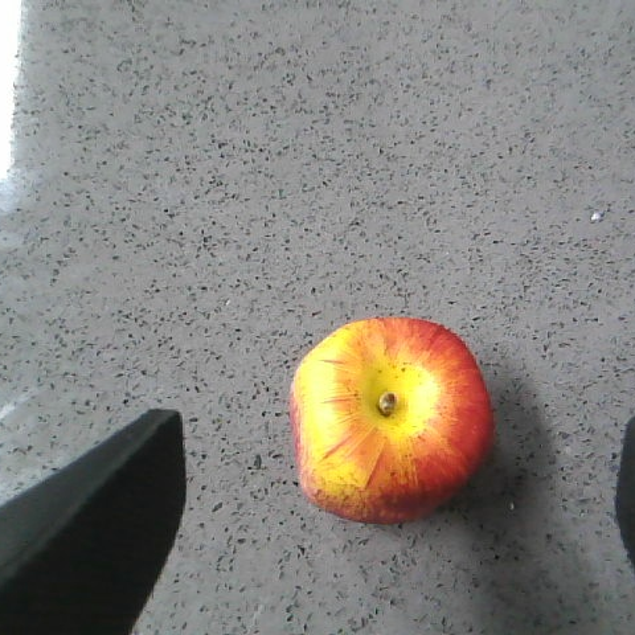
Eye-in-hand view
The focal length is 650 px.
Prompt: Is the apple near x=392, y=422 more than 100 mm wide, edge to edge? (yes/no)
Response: No

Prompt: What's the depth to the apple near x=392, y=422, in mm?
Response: 208 mm

